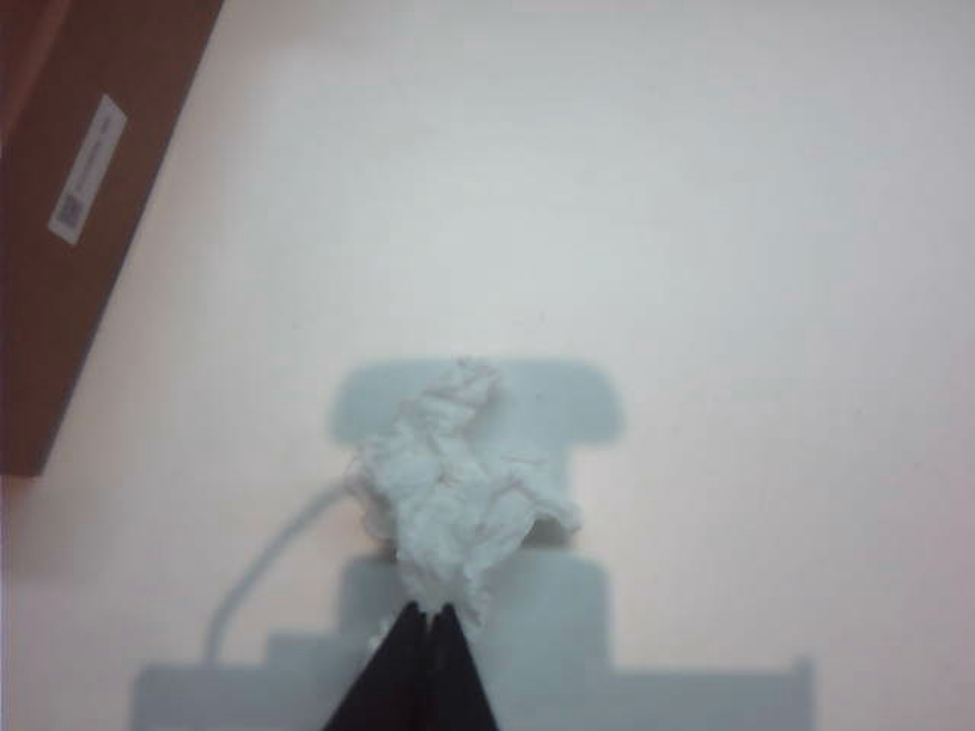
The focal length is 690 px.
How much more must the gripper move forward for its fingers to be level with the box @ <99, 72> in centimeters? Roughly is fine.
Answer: 14
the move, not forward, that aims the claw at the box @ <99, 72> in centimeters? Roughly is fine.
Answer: left by 10, up by 5
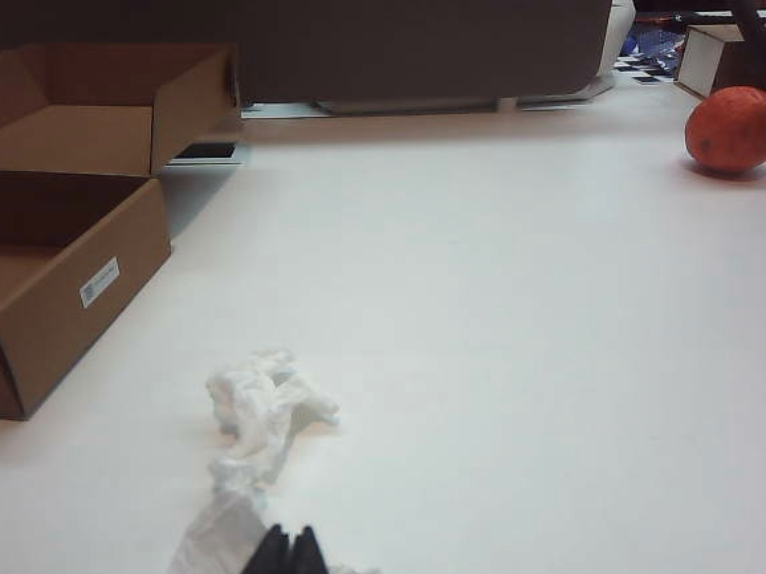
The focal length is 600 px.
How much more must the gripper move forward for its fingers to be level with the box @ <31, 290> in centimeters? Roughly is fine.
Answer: 20
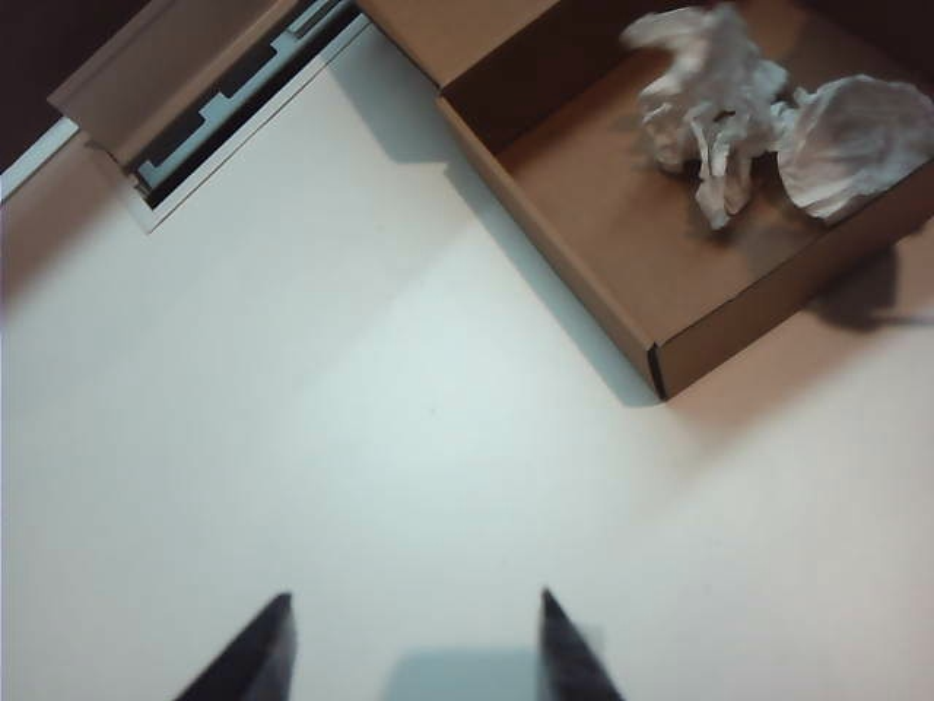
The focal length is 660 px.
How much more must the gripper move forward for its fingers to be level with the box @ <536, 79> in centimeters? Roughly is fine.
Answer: 33
